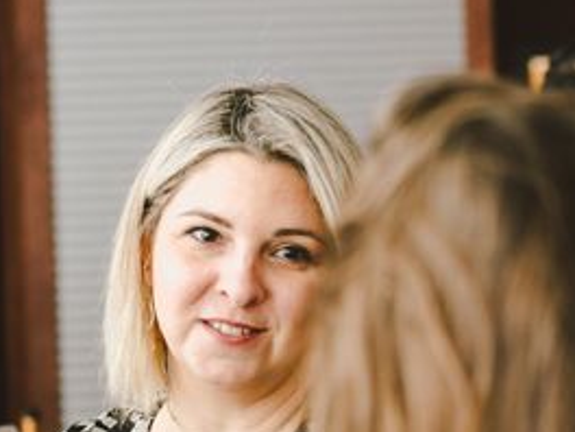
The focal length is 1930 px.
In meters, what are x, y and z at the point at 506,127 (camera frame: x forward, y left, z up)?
(1.15, -0.13, 0.05)

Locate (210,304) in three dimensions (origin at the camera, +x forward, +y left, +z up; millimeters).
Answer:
(2468, 99, -113)

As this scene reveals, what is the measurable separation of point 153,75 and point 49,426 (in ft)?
3.62

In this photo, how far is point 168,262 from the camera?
2.52 metres

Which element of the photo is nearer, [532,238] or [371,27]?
[532,238]

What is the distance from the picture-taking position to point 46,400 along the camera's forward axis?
584cm

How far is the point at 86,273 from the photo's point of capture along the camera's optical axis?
5848 mm

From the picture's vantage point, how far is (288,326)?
248 centimetres

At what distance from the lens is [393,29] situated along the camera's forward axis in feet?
19.5

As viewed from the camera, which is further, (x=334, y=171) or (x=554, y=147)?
(x=334, y=171)

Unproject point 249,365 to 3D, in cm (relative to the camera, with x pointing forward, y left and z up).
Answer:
(247, 5, -19)

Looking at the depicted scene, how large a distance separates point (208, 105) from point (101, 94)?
11.1ft

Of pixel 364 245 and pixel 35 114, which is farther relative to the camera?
pixel 35 114

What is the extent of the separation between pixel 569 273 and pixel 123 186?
481 centimetres

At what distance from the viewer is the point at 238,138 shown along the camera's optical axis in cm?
249

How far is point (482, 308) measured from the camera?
1.11m

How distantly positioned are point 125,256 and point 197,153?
0.67 ft

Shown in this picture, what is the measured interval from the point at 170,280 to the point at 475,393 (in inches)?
55.7

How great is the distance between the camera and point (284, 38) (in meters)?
5.93

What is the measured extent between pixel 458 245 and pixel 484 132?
0.08m

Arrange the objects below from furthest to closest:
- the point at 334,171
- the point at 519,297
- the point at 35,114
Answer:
the point at 35,114
the point at 334,171
the point at 519,297

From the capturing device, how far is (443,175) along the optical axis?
1.14 meters

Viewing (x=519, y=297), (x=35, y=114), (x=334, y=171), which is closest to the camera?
(x=519, y=297)
